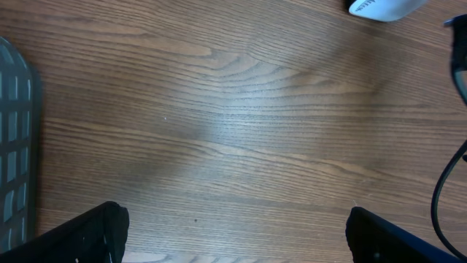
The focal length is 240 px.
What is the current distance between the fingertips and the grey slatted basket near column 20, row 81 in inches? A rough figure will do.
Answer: 10
